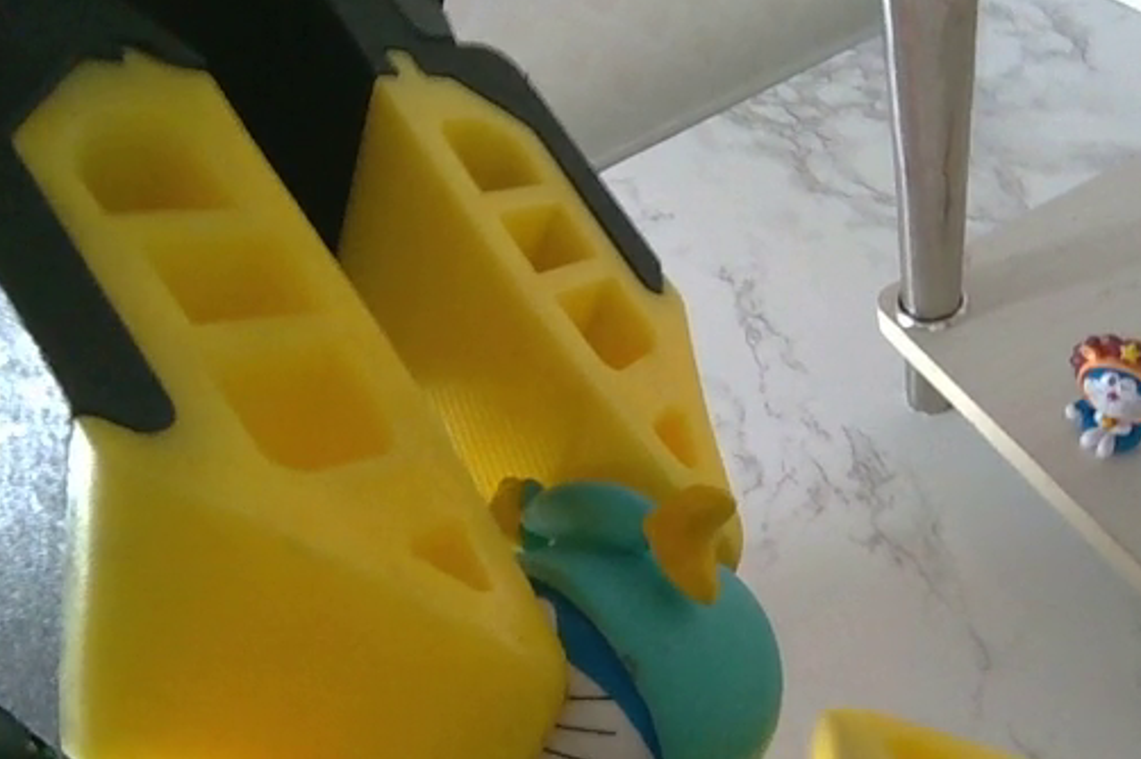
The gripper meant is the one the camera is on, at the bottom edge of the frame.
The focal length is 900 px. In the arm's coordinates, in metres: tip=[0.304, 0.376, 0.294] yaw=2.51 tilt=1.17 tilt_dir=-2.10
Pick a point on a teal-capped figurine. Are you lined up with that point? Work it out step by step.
Teal-capped figurine: pixel (676, 685)
Going straight down, the gripper lands at: (612, 752)
Gap right in the picture ≈ 0.011 m
Gap up in the picture ≈ -0.003 m
Picture right, in the arm's axes = (cos(yaw), sin(yaw)) = (cos(2.51), sin(2.51)) = (-0.807, 0.590)
Picture up, in the arm's axes = (-sin(yaw), cos(yaw)) = (-0.590, -0.807)
Move = gap right × picture right + gap up × picture up = 0.011 × (-0.807, 0.590) + (-0.003) × (-0.590, -0.807) = (-0.007, 0.009) m
Target = tip + move = (0.304, 0.376) + (-0.007, 0.009) = (0.297, 0.385) m
Length of the move = √((-0.007)² + 0.009²) = 0.011 m
Lined up (within 0.02 m)? 0.011 < 0.02, so yes
